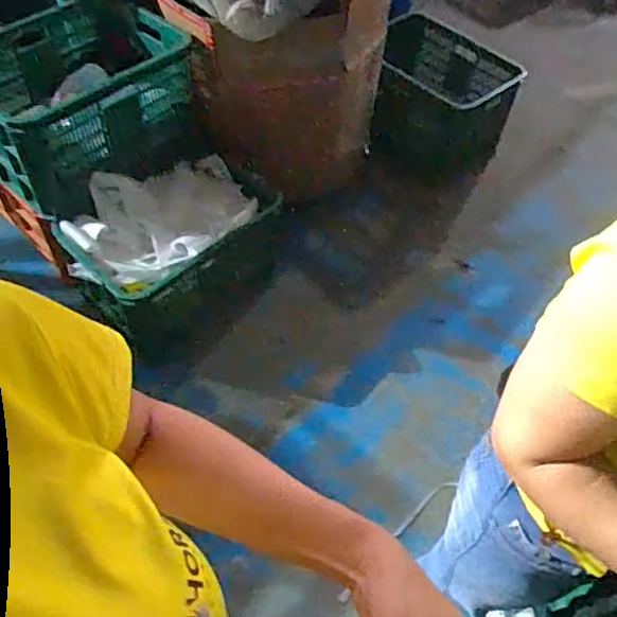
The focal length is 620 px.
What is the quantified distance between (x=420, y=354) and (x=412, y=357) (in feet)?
0.075

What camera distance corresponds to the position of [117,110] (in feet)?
4.389

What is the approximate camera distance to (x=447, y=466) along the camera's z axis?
1.451 metres

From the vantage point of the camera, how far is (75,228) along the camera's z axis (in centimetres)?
136.7

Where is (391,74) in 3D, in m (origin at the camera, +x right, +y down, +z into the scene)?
(0.231, -0.649, 1.726)

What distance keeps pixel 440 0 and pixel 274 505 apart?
7.506ft

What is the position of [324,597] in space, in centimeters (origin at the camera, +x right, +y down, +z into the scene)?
(3.3, 57.3, 123.4)

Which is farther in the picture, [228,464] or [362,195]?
[362,195]

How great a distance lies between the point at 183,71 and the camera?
4.573ft

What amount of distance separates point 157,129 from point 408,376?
863mm

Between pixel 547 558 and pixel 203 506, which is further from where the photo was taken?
pixel 547 558

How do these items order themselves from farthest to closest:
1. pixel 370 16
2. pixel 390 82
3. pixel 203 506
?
pixel 390 82
pixel 370 16
pixel 203 506

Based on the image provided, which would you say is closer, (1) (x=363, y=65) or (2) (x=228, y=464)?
(2) (x=228, y=464)

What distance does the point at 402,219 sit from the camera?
1806 mm

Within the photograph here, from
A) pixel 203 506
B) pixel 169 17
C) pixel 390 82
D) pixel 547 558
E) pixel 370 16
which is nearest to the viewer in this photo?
pixel 203 506

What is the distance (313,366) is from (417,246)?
0.494 m

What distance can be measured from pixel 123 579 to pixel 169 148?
1312mm

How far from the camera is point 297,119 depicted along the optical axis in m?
1.585

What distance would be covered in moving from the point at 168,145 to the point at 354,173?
546 mm

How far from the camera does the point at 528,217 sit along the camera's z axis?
1.756 m

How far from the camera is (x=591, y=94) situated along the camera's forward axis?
221.5 cm

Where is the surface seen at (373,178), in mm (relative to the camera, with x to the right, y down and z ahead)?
(185, -369, 1765)

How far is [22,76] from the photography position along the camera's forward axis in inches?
53.92
